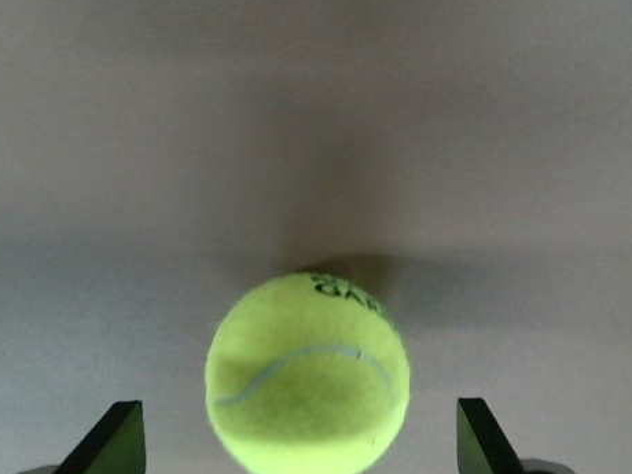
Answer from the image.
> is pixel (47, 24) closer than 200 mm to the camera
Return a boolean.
True
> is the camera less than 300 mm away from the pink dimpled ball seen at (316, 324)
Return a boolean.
The camera can't see the pink dimpled ball from here.
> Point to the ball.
(308, 378)
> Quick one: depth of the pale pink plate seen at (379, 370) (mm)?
I don't see a pale pink plate.
